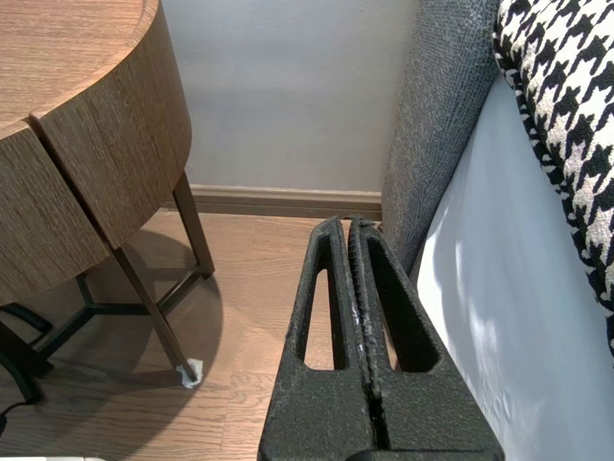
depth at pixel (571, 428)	20.7 centimeters
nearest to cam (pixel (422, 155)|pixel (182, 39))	pixel (422, 155)
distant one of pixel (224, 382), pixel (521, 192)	pixel (224, 382)
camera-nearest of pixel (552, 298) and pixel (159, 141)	pixel (552, 298)
